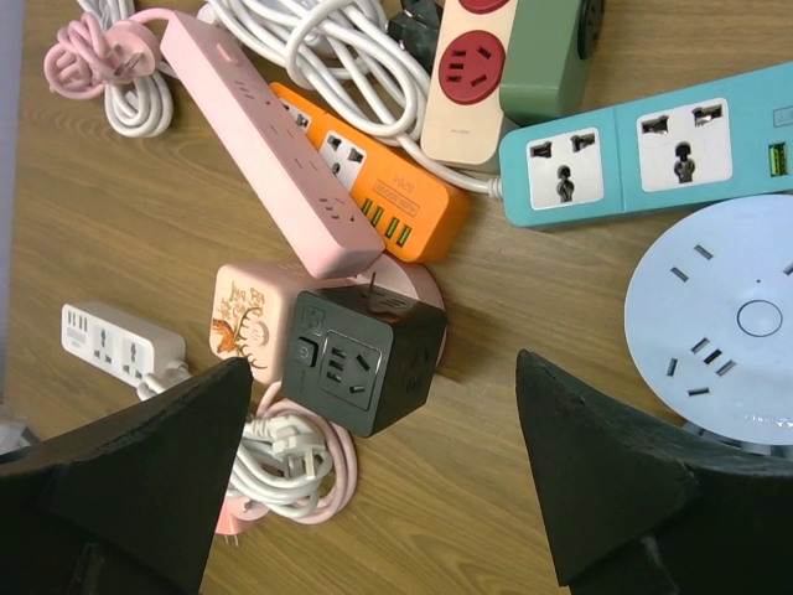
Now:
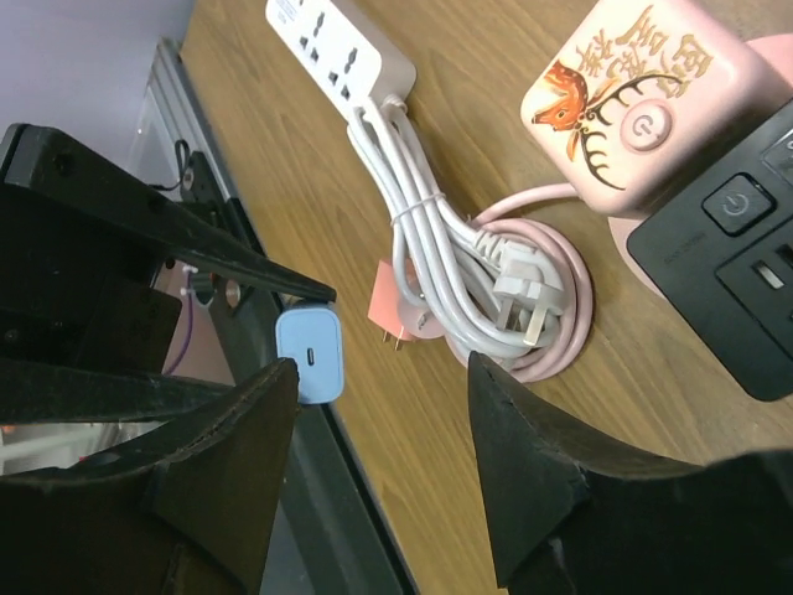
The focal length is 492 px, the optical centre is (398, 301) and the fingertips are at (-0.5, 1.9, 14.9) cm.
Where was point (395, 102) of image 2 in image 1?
[175, 365]
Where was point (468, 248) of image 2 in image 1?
[251, 436]
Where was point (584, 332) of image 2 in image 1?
[350, 452]
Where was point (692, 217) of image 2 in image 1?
[295, 366]
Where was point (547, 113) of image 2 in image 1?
[221, 345]
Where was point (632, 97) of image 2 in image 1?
[247, 322]
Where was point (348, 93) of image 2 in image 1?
[140, 374]
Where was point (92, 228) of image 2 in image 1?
out of view
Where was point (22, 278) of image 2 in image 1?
out of view
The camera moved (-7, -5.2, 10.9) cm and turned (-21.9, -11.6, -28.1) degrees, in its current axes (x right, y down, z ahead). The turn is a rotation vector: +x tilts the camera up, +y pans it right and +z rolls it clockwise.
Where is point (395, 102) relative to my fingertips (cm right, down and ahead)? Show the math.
Match in image 1: (175, 365)
Lens distortion: small
With the camera's turn undone = (175, 365) rotated by (21.9, 11.6, 28.1) degrees = (316, 93)
Shift in x = 316 − 395 = -79 px
Pixels from centre = 316 − 398 = -82 px
Depth = (focal length × move right − pixels from centre × move ahead) ÷ shift = (492 × (-7) − (-82) × 10.9) ÷ (-79) = (-3444 − (-893.8)) ÷ (-79) = -2550.2 ÷ (-79) = 32.3 cm
Right of the camera = (x − centre x) × depth ÷ focal length = (395 − 398) × 32.3 ÷ 492 = -0.2 cm
Down from the camera = (y − centre y) × depth ÷ focal length = (102 − 301) × 32.3 ÷ 492 = -13.1 cm
Offset = (right, down, depth) − fingertips = (-0.2, -13.1, 32.3) − (-0.5, 1.9, 14.9) = (0.3, -15.0, 17.4) cm
Would closing now pinch that exact spot? no
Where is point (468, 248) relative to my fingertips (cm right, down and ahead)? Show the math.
Match in image 1: (251, 436)
Lens distortion: small
With the camera's turn undone = (251, 436) rotated by (21.9, 11.6, 28.1) degrees = (354, 192)
Shift in x = 354 − 468 = -114 px
Pixels from centre = 354 − 398 = -44 px
Depth = (focal length × move right − pixels from centre × move ahead) ÷ shift = (492 × (-7) − (-44) × 10.9) ÷ (-114) = (-3444 − (-479.6)) ÷ (-114) = -2964.4 ÷ (-114) = 26.0 cm
Right of the camera = (x − centre x) × depth ÷ focal length = (468 − 398) × 26.0 ÷ 492 = 3.7 cm
Down from the camera = (y − centre y) × depth ÷ focal length = (248 − 301) × 26.0 ÷ 492 = -2.8 cm
Offset = (right, down, depth) − fingertips = (3.7, -2.8, 26.0) − (-0.5, 1.9, 14.9) = (4.2, -4.7, 11.1) cm
Would closing now pinch that exact spot? no
